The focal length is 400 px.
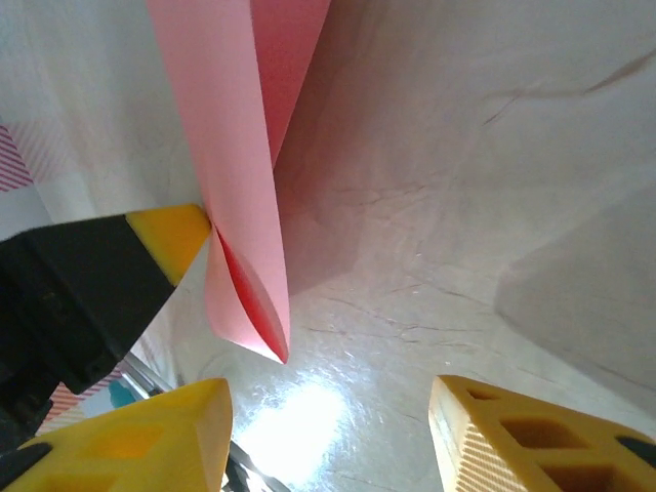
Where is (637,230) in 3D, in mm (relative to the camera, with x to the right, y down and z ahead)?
(56, -3, 72)

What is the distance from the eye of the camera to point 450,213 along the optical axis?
0.10 m

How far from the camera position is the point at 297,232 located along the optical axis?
0.15 m

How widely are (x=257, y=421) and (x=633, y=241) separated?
0.25 metres

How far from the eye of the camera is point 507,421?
0.231 ft

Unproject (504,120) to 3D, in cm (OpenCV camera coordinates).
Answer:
(3.6, -2.5, 8.0)

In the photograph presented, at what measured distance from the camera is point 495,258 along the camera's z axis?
0.309 ft

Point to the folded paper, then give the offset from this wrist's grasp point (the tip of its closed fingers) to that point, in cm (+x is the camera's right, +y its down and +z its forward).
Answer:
(242, 155), offset (-3.0, -6.8, 5.1)

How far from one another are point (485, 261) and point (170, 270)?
0.12m

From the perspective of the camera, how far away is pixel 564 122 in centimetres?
7.3

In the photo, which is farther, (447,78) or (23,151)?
(23,151)

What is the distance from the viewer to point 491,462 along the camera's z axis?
0.199 feet

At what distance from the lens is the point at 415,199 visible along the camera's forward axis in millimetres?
104

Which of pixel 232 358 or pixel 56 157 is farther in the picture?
pixel 56 157

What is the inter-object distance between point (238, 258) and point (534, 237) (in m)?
0.12

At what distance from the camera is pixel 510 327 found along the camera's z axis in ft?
0.32

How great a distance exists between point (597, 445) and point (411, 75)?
0.257ft

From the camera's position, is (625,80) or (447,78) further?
(447,78)
